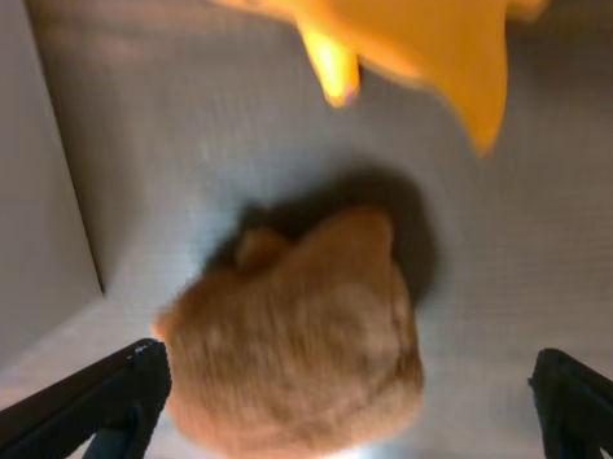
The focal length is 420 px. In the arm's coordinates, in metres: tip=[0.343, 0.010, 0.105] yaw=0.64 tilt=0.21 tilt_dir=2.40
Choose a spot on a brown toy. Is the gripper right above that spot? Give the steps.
Brown toy: pixel (287, 333)
Going straight down, the gripper lands at: (354, 286)
Offset right in the image ≈ -0.023 m
Offset up in the image ≈ -0.012 m
Image right, in the arm's axes = (cos(yaw), sin(yaw)) = (cos(0.64), sin(0.64)) = (0.802, 0.597)
Image up, in the arm's axes = (-sin(yaw), cos(yaw)) = (-0.597, 0.802)
Move = offset right × image right + offset up × image up = -0.023 × (0.802, 0.597) + (-0.012) × (-0.597, 0.802) = (-0.011, -0.023) m
Target = tip + move = (0.343, 0.010) + (-0.011, -0.023) = (0.332, -0.013) m
Distance to move = √((-0.011)² + (-0.023)²) = 0.025 m
Lined up (within 0.02 m)? 0.025 ≥ 0.02, so no
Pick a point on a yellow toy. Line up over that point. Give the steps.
Yellow toy: pixel (424, 36)
Going straight down, the gripper lands at: (354, 286)
Offset right in the image ≈ 0.021 m
Offset up in the image ≈ 0.083 m
Image right, in the arm's axes = (cos(yaw), sin(yaw)) = (cos(0.64), sin(0.64)) = (0.802, 0.597)
Image up, in the arm's axes = (-sin(yaw), cos(yaw)) = (-0.597, 0.802)
Move = offset right × image right + offset up × image up = 0.021 × (0.802, 0.597) + 0.083 × (-0.597, 0.802) = (-0.033, 0.079) m
Target = tip + move = (0.343, 0.010) + (-0.033, 0.079) = (0.310, 0.089) m
Distance to move = √((-0.033)² + 0.079²) = 0.086 m
Lined up already (within 0.02 m)? 0.086 ≥ 0.02, so no
